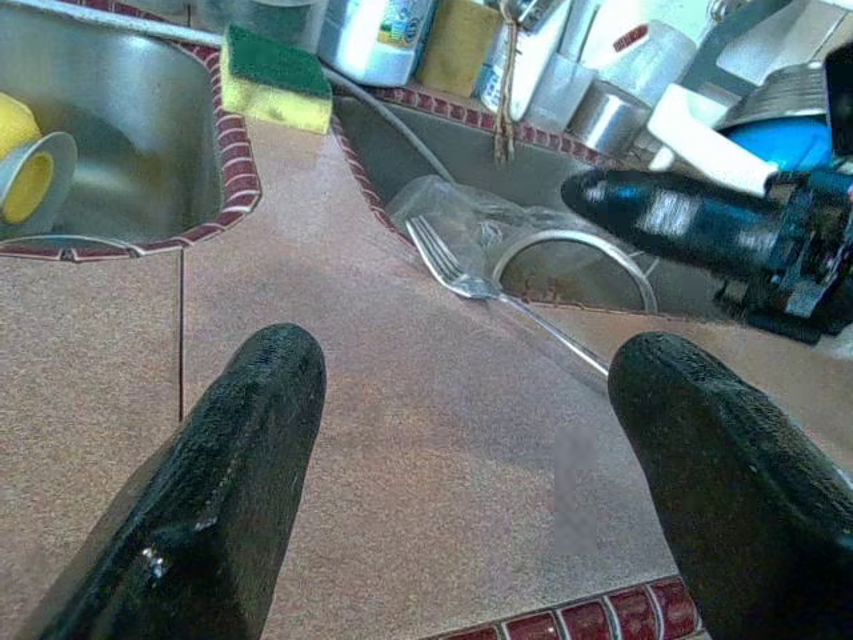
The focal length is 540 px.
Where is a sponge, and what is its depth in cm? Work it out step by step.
Position in the image: (273, 83)
Edges: (221, 65), (330, 93)
Size in the image = sqrt((330 - 221)**2 + (93 - 65)**2) = 113 px
True size ~ 6.8 cm
Distance = focal length * true size / size in the image = 540 * 6.8 / 113 = 32.5 cm
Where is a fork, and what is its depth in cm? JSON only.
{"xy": [469, 286], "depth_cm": 26.7}
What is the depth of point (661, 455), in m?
0.087
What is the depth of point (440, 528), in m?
0.157
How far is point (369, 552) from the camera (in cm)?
14.3
